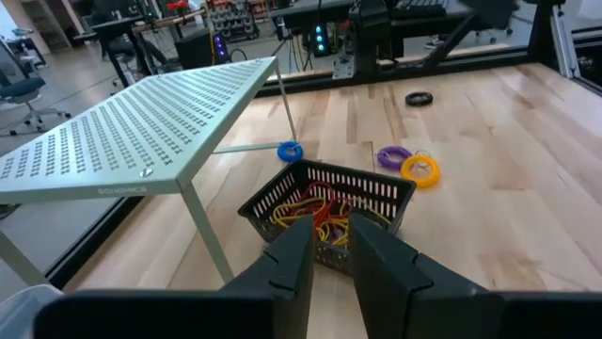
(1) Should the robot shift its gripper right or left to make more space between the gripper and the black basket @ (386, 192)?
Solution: left
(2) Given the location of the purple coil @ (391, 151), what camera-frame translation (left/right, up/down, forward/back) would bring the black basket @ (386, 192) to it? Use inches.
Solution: 1.7 right, 2.1 up, 4.9 forward
